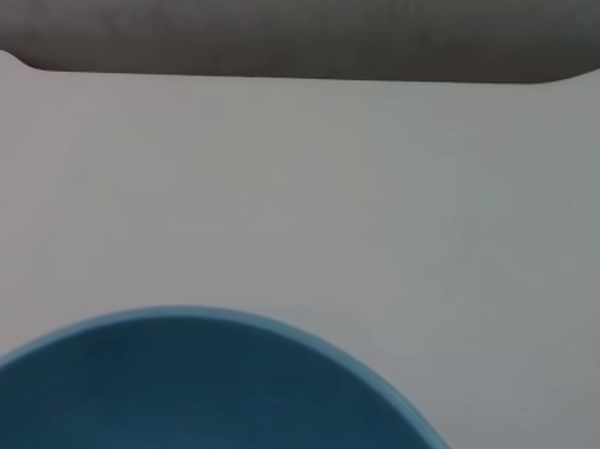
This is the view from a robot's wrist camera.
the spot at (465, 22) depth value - 495 mm
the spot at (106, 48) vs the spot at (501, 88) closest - the spot at (501, 88)
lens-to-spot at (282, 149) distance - 472 mm
